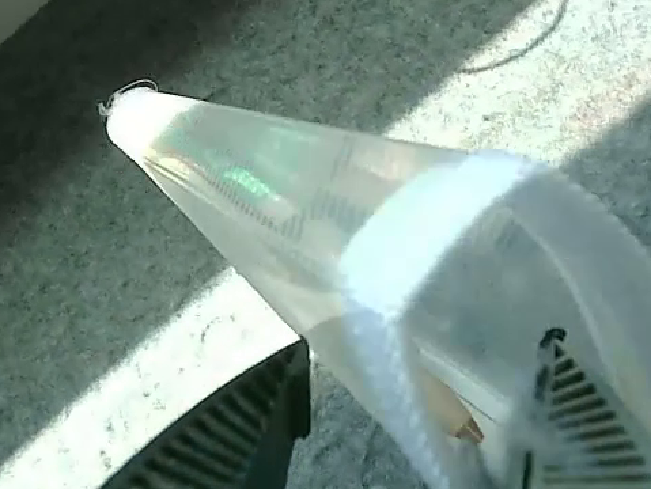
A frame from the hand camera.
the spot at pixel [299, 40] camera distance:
0.32 meters.
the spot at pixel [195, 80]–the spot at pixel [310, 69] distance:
0.06 meters.
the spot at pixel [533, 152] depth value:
0.28 meters.
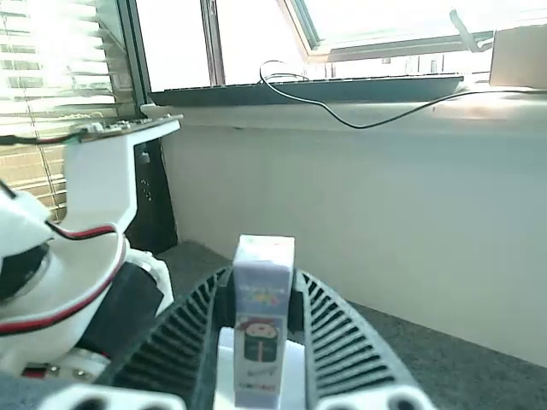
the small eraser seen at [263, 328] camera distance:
0.12 meters.
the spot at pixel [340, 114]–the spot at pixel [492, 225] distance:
0.19 meters.
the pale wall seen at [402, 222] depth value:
0.44 meters.
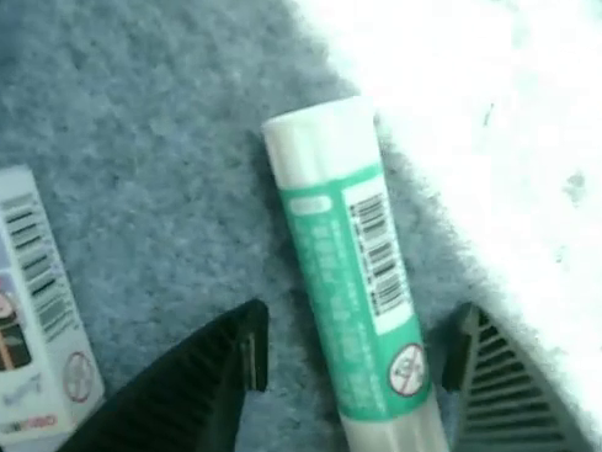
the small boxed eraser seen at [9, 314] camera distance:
0.10 meters.
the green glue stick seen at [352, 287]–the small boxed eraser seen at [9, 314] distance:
0.06 meters.
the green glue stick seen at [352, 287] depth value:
0.10 meters.
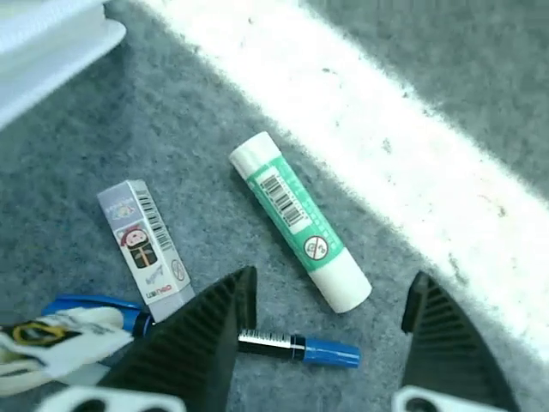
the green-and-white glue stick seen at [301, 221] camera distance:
0.16 meters.
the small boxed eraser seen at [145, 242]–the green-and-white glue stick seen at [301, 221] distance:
0.06 meters.
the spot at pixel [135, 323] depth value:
0.17 meters.
